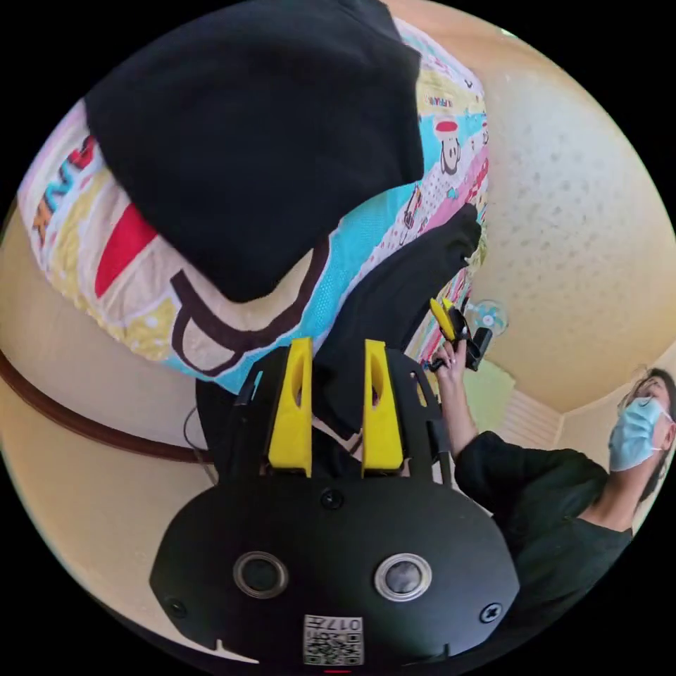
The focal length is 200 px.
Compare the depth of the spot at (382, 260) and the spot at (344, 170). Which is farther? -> spot at (382, 260)
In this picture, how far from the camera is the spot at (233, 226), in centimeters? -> 10.3
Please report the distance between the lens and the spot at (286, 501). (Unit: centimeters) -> 4.5
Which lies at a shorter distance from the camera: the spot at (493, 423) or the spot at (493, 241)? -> spot at (493, 241)
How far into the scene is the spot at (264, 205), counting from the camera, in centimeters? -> 10.8
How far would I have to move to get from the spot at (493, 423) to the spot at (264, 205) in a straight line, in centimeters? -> 304.0
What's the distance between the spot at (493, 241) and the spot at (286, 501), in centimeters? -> 199.5
